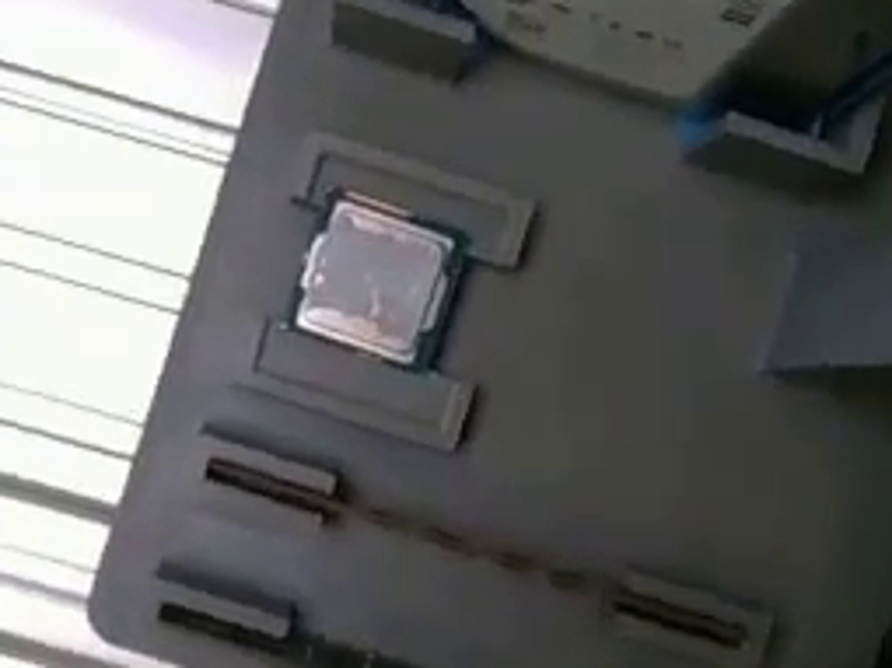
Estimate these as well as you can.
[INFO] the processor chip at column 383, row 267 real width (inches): 1.4
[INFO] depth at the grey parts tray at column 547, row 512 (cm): 34.7
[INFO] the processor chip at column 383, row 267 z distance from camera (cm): 33.3
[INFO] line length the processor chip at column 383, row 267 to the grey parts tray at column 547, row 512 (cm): 7.4
